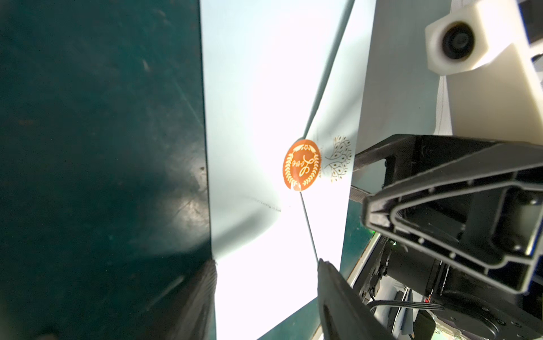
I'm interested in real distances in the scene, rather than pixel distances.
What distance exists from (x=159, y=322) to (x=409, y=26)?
0.997 feet

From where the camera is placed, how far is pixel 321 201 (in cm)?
15.0

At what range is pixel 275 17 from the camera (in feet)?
0.29

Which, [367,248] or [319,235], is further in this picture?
[367,248]

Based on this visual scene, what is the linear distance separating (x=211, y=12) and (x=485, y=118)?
159 mm

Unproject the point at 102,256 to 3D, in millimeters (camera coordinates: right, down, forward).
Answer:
(-57, 30, 65)

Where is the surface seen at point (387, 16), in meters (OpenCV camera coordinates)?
(0.104, -0.121, 0.166)

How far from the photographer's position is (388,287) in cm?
32.8

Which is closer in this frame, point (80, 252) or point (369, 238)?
point (80, 252)

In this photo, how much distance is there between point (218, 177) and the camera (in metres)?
0.09

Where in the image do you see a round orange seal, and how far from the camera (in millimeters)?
[301,164], 124 millimeters

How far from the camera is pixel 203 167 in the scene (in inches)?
3.25

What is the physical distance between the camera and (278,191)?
117 millimetres

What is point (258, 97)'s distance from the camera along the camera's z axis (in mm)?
93

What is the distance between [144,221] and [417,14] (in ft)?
1.03

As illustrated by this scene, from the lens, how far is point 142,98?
0.06 meters

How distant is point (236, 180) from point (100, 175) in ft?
0.17

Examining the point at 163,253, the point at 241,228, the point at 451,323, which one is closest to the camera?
the point at 163,253
